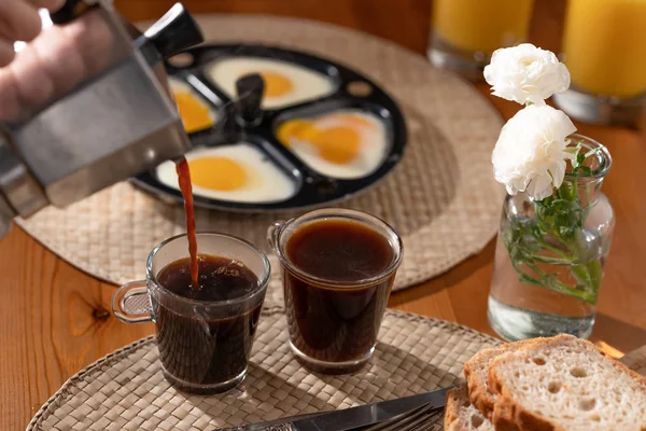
Q: If you stretched a string from the glass cup of coffee at (x=336, y=284) straight to the fried egg at (x=232, y=175), how long would it be? Measure in inches.
A: 7.0 inches.
Q: Can I get the width of the glass cup of coffee at (x=336, y=284)? Measure in inches.
A: 2.3 inches.
Q: Report the depth value at the fried egg at (x=232, y=175). Measure in inches.
A: 35.7 inches.
Q: Tell me how wide the glass vase at (x=552, y=255) is. Measure in inches.
A: 2.4 inches.
Q: What depth does the camera see the glass cup of coffee at (x=336, y=284) at? Measure in inches.
A: 29.6 inches.
Q: Between the round woven placemat at (x=406, y=200) and the glass cup of coffee at (x=336, y=284), which object is physically bigger?
A: The round woven placemat.
